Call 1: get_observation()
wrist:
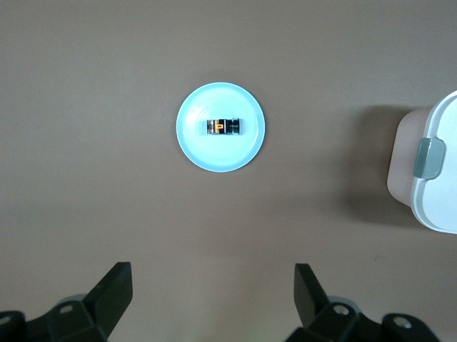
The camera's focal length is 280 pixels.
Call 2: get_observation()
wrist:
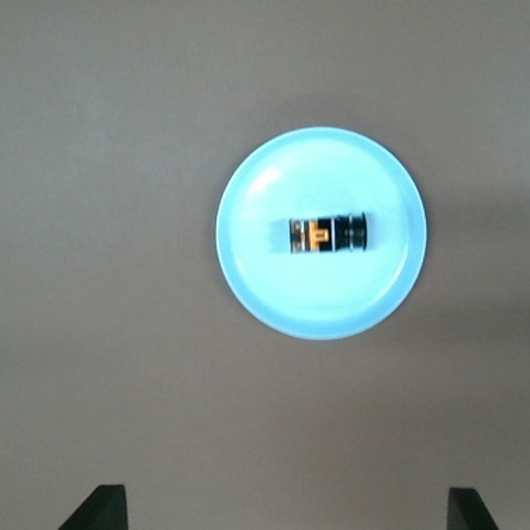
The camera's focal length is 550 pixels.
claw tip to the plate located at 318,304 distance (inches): 14
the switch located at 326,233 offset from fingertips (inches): 1 to the right, 4 up, 12 forward
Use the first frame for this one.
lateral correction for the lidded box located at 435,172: right
